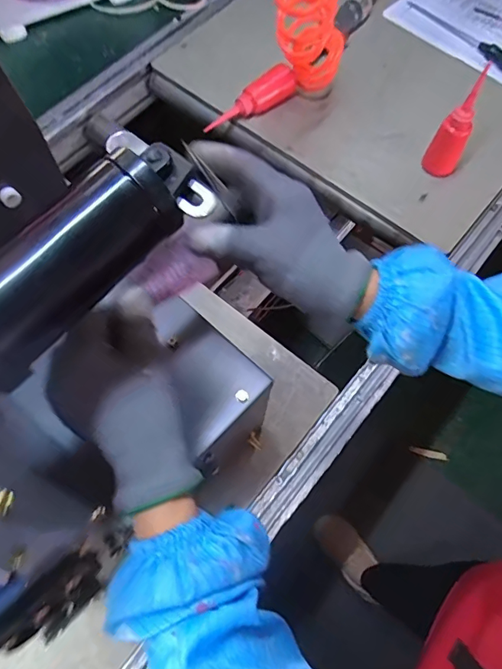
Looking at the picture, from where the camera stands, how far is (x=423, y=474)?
4.205 feet

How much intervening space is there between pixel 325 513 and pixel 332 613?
0.728 ft

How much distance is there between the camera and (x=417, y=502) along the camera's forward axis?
1240 mm

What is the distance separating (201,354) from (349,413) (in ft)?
0.692

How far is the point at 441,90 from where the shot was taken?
80.2 cm

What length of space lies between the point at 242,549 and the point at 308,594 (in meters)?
0.980

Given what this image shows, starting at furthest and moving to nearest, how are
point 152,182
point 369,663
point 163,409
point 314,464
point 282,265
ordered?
point 369,663, point 314,464, point 282,265, point 163,409, point 152,182

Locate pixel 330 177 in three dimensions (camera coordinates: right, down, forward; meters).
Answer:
(0.122, -0.242, 0.713)

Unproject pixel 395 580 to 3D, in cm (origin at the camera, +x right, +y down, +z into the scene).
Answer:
(32.7, 55.9, 104.7)

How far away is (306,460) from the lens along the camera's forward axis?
554 mm

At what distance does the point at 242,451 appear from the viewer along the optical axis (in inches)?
20.30

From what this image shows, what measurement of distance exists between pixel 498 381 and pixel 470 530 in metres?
1.055

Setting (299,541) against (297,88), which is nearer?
(297,88)

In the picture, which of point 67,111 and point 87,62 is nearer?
point 67,111

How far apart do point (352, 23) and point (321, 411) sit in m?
0.702

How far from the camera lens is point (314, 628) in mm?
1068

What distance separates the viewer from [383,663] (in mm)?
1054

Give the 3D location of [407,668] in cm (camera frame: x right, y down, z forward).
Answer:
(35.5, 76.3, 105.1)

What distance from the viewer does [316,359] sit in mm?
592

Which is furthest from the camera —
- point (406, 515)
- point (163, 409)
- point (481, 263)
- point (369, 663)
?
point (406, 515)

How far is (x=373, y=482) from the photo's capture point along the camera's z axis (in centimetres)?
126.0

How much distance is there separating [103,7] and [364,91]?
1.711 feet

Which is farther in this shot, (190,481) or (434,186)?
(434,186)
